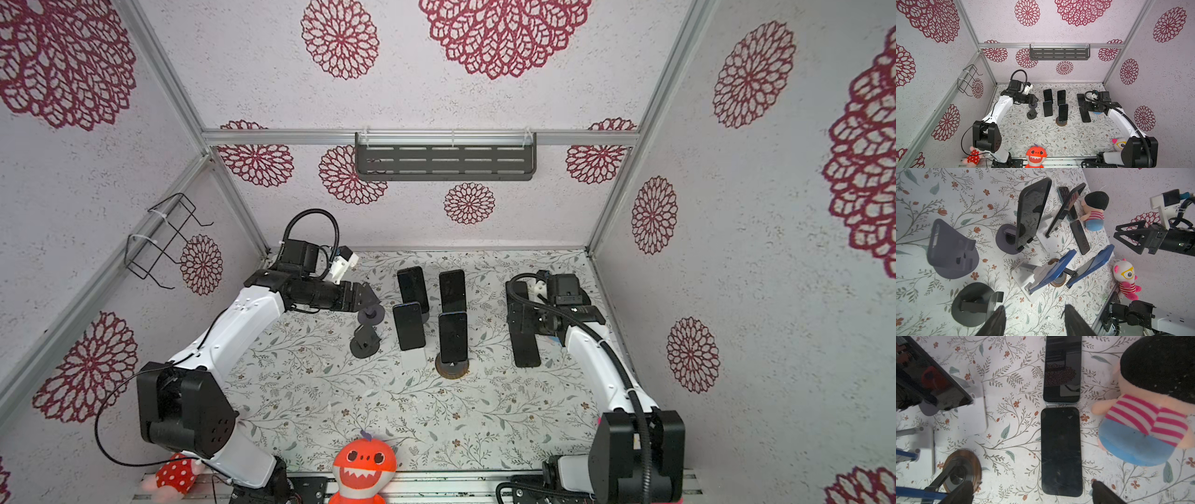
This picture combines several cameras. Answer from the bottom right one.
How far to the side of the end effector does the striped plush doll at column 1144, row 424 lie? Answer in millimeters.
134 millimeters right

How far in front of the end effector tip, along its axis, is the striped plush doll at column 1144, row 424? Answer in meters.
Approximately 0.064 meters

